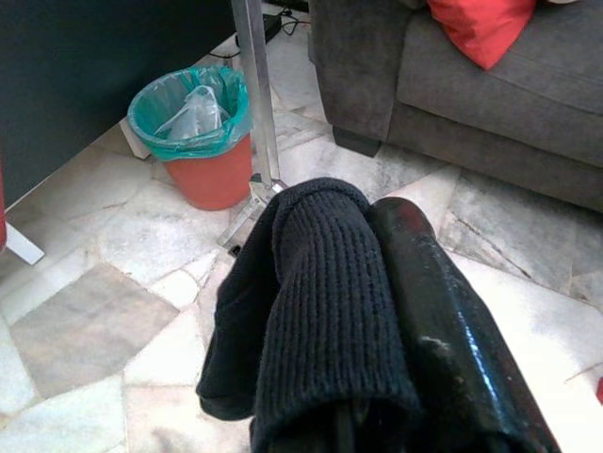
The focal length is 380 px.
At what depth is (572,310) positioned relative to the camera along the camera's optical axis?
0.798m

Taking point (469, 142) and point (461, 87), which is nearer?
point (461, 87)

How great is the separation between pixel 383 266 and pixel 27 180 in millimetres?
876

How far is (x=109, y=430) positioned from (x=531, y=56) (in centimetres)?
100.1

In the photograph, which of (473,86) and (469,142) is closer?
(473,86)

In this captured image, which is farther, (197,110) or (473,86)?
(197,110)

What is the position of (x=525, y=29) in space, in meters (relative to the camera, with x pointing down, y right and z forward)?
(-0.325, 0.374, 0.639)

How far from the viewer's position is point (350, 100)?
940 mm

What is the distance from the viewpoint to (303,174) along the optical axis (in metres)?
1.056

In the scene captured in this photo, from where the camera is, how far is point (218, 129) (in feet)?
2.476

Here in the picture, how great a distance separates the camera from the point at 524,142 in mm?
765

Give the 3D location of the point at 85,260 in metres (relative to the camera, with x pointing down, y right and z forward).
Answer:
(0.087, -0.521, 0.913)

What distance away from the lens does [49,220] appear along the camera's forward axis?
0.988 metres

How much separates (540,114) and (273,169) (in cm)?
50.8

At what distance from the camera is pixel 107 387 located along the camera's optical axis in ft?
2.441

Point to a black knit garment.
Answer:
(301, 311)

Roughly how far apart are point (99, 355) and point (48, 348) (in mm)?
115

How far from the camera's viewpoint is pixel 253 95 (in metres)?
0.461

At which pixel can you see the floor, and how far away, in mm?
[93,311], 836 mm
